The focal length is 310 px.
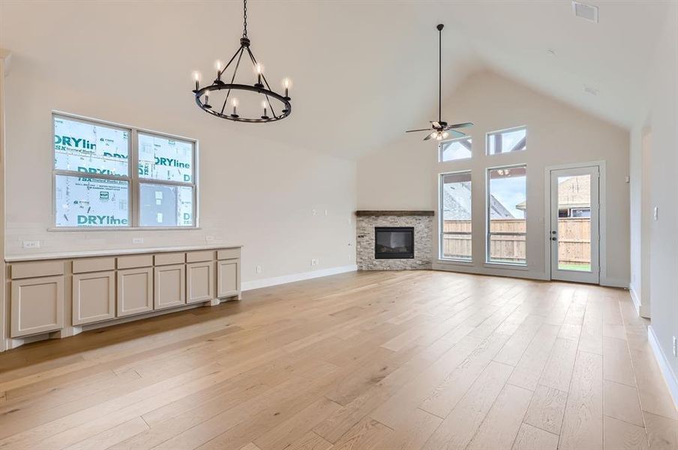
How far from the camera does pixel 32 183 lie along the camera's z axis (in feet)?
12.0

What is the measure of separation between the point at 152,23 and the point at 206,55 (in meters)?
0.67

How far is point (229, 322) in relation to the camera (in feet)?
12.8

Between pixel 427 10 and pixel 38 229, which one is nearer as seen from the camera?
pixel 38 229

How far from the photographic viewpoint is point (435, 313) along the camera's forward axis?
4.20 meters

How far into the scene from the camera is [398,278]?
6.90 metres

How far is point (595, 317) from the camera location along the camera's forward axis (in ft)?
13.1

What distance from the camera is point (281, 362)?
2748mm

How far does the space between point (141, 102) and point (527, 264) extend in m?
7.78

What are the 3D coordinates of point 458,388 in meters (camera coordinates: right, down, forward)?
(0.88, 1.20, 2.28)

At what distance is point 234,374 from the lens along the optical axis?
8.29 ft

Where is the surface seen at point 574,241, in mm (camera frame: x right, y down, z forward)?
(4754, 341, 6285)

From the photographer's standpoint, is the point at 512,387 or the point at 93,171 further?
the point at 93,171

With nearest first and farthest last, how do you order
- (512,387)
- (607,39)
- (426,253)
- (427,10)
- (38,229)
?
(512,387)
(607,39)
(38,229)
(427,10)
(426,253)

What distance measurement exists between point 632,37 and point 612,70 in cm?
97

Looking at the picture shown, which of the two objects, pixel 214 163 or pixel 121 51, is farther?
pixel 214 163

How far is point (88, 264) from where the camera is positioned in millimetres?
3508

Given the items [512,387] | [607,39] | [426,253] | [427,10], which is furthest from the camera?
[426,253]

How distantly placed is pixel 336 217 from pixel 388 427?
613 cm

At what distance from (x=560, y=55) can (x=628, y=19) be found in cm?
149

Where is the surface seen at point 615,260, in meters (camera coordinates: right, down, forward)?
(5.18, 0.67, 5.82)

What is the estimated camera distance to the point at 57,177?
3869 millimetres

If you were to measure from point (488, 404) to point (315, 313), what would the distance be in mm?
2560
